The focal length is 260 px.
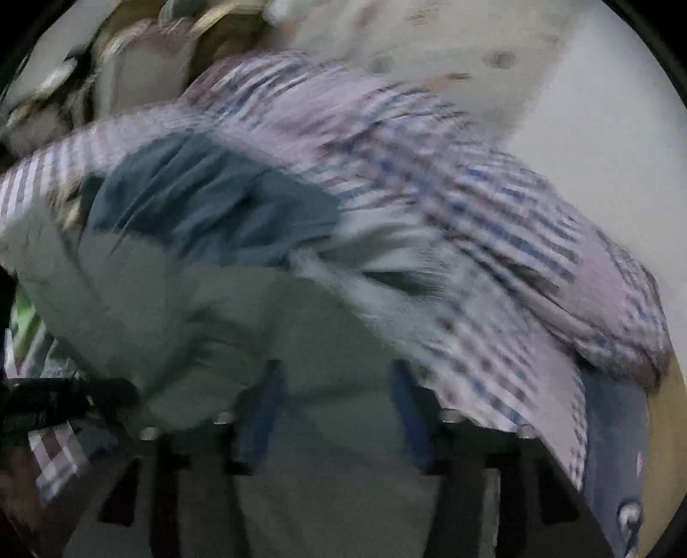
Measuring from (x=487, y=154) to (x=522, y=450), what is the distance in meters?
0.666

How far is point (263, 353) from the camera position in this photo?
0.728 ft

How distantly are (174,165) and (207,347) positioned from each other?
24.6 centimetres

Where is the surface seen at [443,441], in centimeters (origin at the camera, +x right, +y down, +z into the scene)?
(3.2, 4.3, 6.7)

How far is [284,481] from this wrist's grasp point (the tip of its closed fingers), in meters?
0.146

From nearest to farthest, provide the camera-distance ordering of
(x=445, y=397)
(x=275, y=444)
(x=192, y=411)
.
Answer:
(x=192, y=411) → (x=275, y=444) → (x=445, y=397)

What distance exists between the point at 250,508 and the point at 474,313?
0.469 m

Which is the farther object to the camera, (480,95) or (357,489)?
(480,95)

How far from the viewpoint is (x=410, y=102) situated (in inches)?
22.07

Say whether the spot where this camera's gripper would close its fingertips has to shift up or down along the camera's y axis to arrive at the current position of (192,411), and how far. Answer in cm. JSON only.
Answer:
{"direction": "down", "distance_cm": 5.2}

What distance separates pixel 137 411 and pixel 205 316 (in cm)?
10.5

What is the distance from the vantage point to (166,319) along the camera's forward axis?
19.7 centimetres

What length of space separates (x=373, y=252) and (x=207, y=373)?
26.1 centimetres

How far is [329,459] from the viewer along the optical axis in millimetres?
217

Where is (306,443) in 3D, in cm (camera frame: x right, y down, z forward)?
(-2.9, 13.4, 21.7)

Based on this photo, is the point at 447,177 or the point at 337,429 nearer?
the point at 337,429

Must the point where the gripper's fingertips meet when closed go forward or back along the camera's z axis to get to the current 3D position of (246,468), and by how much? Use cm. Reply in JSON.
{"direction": "back", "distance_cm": 6.9}

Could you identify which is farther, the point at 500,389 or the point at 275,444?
the point at 500,389

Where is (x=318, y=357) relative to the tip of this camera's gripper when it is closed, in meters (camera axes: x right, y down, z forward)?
(-0.020, 0.020, 0.115)

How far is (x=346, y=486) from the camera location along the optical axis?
0.207 meters

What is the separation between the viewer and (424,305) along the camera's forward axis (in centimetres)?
41.2

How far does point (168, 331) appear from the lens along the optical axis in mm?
192

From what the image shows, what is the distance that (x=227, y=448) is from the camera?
62 millimetres

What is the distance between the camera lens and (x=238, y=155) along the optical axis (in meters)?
0.348

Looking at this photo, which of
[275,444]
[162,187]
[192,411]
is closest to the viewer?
[192,411]

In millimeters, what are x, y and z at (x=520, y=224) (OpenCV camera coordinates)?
(394, -158, 461)

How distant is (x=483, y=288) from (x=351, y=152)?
1.397ft
